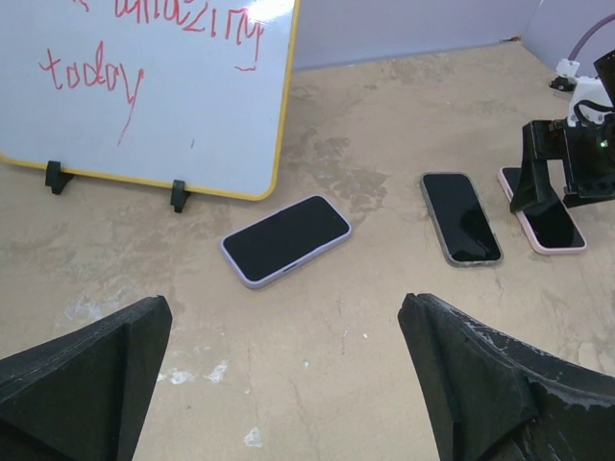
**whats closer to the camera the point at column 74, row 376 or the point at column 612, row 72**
Depth-wise, of the point at column 74, row 376 and the point at column 612, row 72, the nearer is the point at column 74, row 376.

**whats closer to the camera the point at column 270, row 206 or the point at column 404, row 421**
Depth-wise, of the point at column 270, row 206 and the point at column 404, row 421, the nearer is the point at column 404, row 421.

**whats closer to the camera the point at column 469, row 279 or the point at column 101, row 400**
Depth-wise, of the point at column 469, row 279 and the point at column 101, row 400, the nearer is the point at column 101, row 400.

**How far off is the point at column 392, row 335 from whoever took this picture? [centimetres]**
The point at column 392, row 335 lies at roughly 44.3cm from the camera.

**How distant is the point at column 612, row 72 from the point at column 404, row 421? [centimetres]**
Going straight from the point at column 404, row 421 to the point at column 612, row 72 covers 39.9cm.

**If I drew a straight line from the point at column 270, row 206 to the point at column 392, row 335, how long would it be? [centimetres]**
The 3D distance between the point at column 270, row 206 and the point at column 392, row 335 comes to 21.9cm.

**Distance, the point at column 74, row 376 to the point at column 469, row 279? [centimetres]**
Measured in 3D, the distance from the point at column 74, row 376 to the point at column 469, row 279 is 47.9cm.

